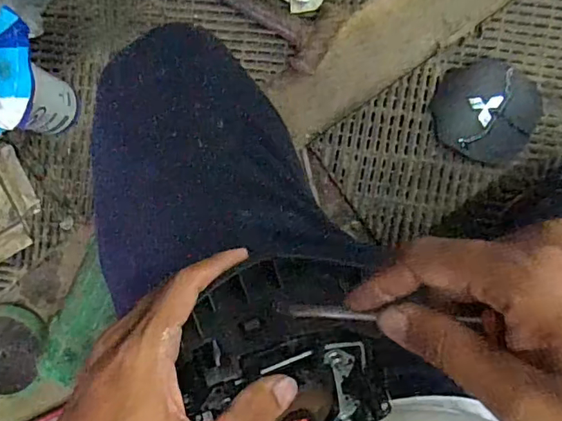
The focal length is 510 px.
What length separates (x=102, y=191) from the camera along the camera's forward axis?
42.9cm

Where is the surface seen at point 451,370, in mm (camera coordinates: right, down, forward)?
(68, 65, 220)

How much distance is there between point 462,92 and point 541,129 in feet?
0.376

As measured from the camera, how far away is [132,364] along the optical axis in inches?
9.75

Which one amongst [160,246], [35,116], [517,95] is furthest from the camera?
[517,95]

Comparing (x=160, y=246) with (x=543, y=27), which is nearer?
(x=160, y=246)

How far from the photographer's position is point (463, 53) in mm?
730

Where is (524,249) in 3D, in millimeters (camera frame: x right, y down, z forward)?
(87, 14, 200)

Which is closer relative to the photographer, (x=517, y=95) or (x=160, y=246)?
(x=160, y=246)

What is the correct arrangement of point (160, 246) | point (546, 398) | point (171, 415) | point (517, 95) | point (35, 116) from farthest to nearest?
point (517, 95), point (35, 116), point (160, 246), point (171, 415), point (546, 398)

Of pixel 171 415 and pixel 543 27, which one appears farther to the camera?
pixel 543 27

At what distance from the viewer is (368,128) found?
0.727m

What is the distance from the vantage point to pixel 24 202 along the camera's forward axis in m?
0.716

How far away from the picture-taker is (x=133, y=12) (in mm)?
713

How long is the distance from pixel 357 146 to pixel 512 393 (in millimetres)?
549

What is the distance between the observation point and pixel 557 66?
0.728m

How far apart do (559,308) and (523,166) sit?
0.596 meters

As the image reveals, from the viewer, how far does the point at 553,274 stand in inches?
7.58

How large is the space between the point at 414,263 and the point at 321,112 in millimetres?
523

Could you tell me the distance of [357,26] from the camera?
730 mm

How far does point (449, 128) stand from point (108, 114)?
479 mm

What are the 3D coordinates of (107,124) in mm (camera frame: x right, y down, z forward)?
(-152, -75, 426)

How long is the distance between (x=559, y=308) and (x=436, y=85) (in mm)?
586
